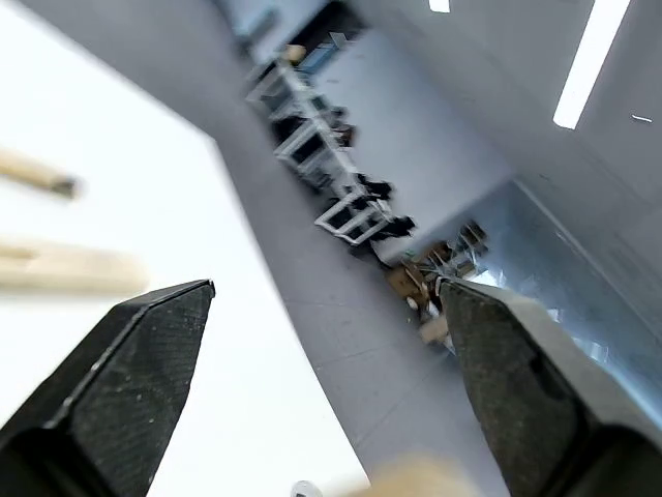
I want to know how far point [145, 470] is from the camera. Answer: 6.9 cm
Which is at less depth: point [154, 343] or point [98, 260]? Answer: point [154, 343]
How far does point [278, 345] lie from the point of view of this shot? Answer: 48.1 cm
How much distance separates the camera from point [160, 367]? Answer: 7.4 cm
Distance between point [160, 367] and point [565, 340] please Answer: 8.5 cm
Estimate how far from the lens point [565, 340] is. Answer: 5.8 cm
